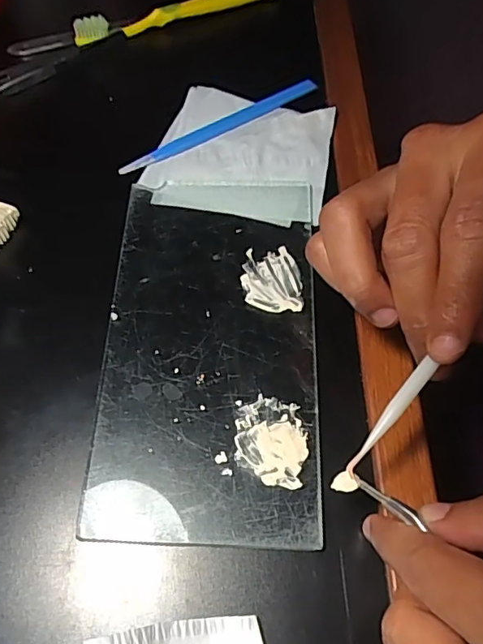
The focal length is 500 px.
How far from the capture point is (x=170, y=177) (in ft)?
0.99

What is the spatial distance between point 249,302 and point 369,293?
2.87 inches

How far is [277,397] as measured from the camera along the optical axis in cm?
22.6

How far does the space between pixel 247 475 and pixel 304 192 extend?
167mm

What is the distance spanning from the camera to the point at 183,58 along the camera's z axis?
1.332ft

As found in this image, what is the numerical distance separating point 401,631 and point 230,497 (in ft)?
0.27

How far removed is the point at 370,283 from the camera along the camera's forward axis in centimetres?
19.7

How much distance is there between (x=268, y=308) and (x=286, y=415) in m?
0.06

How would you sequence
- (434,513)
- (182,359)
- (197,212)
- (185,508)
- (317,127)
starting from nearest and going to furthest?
(434,513)
(185,508)
(182,359)
(197,212)
(317,127)

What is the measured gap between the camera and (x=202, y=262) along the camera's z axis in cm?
26.9

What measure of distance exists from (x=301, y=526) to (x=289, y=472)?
0.02 metres

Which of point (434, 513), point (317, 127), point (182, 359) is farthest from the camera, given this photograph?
point (317, 127)

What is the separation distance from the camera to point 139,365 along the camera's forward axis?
9.25 inches

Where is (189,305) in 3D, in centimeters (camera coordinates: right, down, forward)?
(-2.7, -0.8, 25.6)

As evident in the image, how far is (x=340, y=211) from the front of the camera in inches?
7.78

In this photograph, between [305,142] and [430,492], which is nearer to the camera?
[430,492]

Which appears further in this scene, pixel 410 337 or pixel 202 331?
pixel 202 331

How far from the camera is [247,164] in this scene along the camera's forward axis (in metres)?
0.31

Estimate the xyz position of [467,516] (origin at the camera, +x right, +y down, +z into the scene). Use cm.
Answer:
(7.4, 6.4, 16.1)

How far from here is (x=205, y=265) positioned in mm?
267

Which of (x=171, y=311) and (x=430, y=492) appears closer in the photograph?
(x=430, y=492)

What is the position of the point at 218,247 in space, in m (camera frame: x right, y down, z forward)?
(-0.013, -0.039, 0.274)

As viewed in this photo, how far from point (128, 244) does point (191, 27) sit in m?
0.21
